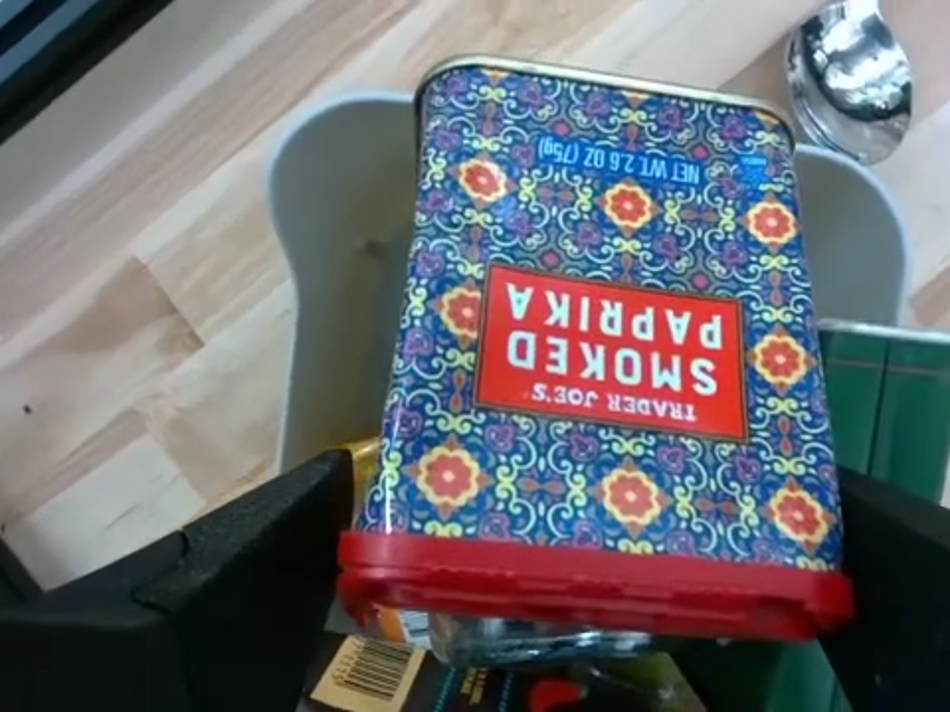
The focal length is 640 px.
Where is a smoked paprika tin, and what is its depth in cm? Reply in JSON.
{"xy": [614, 339], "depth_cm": 8.6}
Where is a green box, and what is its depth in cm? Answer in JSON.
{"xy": [891, 396], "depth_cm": 10.9}
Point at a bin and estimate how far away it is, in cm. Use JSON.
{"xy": [307, 161], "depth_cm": 14.2}
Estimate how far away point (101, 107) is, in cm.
21.5
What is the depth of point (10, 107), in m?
0.21
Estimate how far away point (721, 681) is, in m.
0.12
